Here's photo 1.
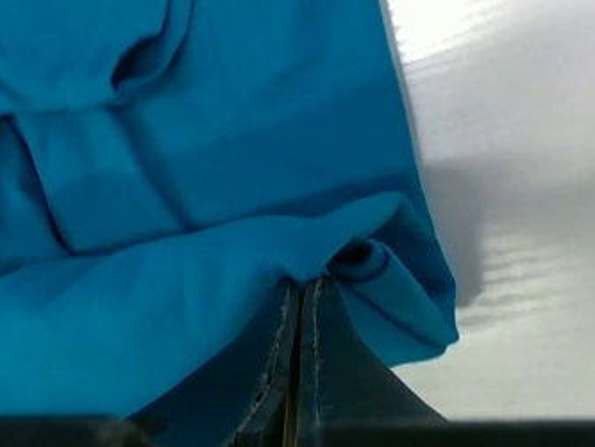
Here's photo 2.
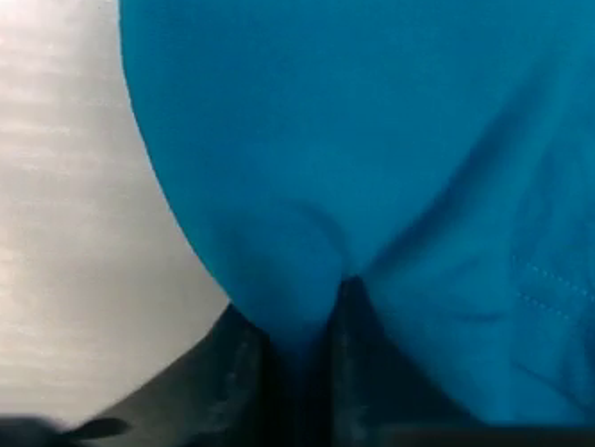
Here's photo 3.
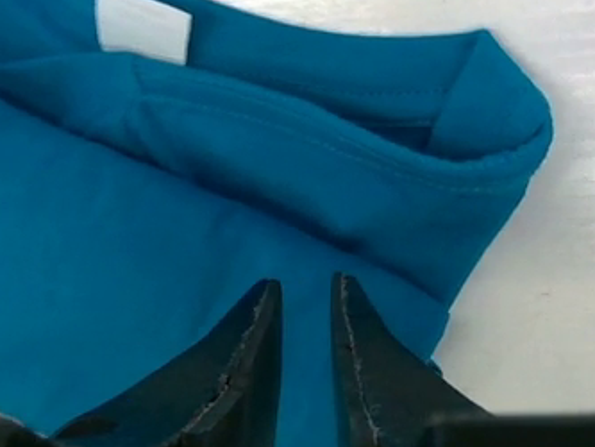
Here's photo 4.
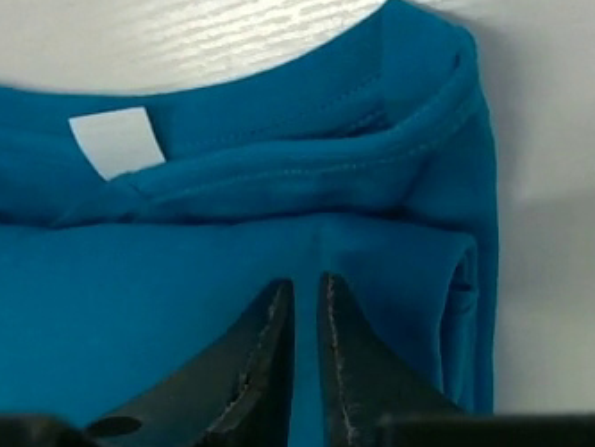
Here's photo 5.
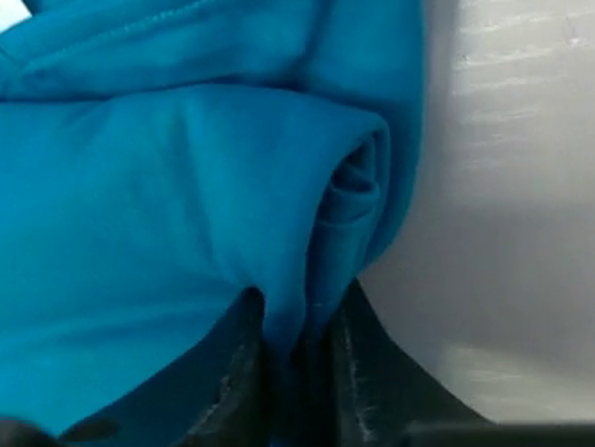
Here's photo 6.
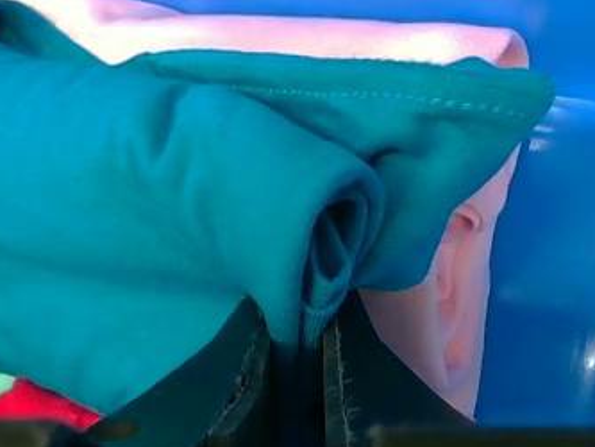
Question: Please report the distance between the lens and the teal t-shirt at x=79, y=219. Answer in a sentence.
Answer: I'd estimate 161 millimetres.

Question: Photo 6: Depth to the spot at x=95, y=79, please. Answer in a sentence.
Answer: The depth is 165 millimetres.

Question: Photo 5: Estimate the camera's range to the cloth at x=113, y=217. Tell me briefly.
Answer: Roughly 148 millimetres from the viewpoint.

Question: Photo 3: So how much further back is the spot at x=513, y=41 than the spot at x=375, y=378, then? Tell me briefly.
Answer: About 77 millimetres.

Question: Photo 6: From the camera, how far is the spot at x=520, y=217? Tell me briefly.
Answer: Roughly 187 millimetres.

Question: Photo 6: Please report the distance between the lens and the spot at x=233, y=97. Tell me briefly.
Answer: About 144 millimetres from the camera.

